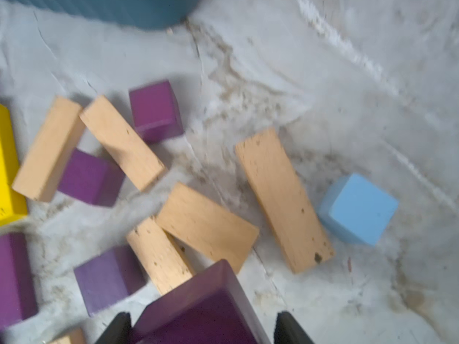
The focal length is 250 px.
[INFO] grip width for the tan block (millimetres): 30
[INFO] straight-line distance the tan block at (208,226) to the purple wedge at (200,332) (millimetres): 74
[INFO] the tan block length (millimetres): 59
